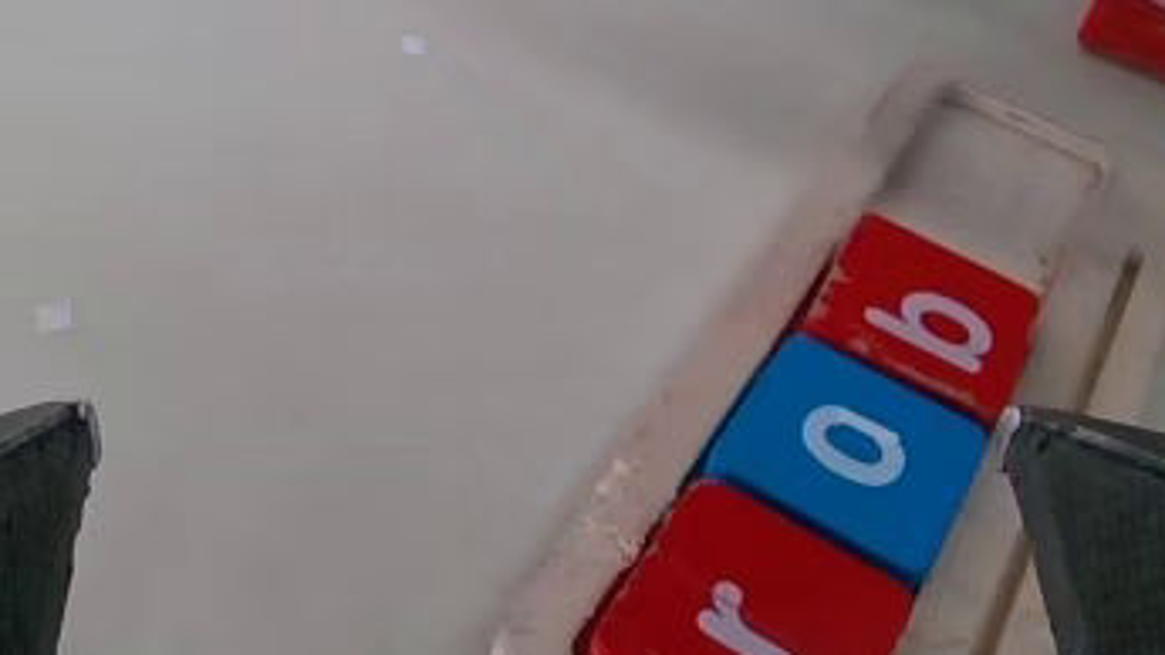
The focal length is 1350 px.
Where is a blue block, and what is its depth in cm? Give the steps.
Location: (839, 443)
Edge pixels: (745, 398), (957, 510)
Span in the image = √((957 - 745)² + (510 - 398)²) = 240 px
Actual span ≈ 3.1 cm
Depth = focal length × actual span / span in the image = 1350 × 3.1 / 240 = 17.4 cm
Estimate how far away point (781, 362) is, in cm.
19.1
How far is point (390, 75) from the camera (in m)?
0.237
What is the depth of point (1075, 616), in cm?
9.4
